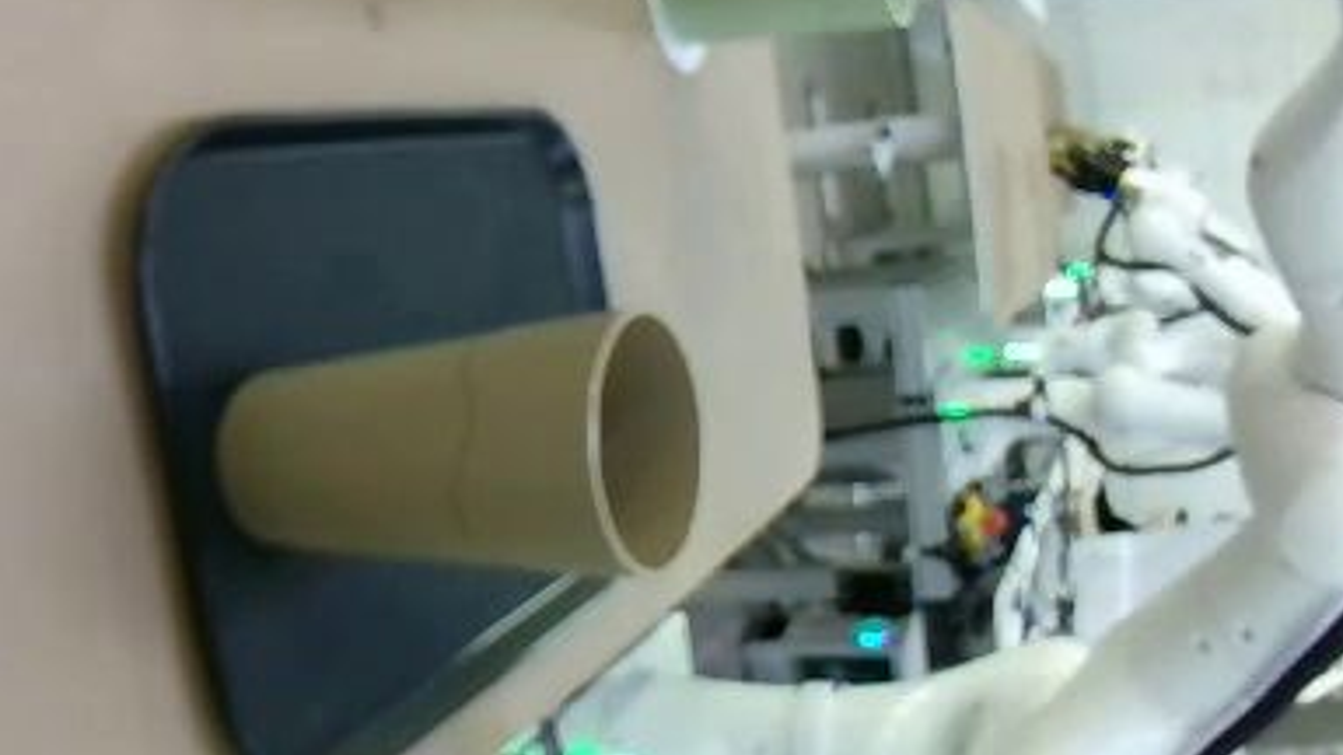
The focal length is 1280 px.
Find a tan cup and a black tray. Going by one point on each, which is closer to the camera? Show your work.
Tan cup: at (533, 445), depth ≈ 37.1 cm
Black tray: at (302, 235), depth ≈ 50.0 cm
Depths: 37.1 < 50.0
Answer: tan cup
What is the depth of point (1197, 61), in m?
4.280
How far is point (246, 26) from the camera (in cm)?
47.7
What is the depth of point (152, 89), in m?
0.431
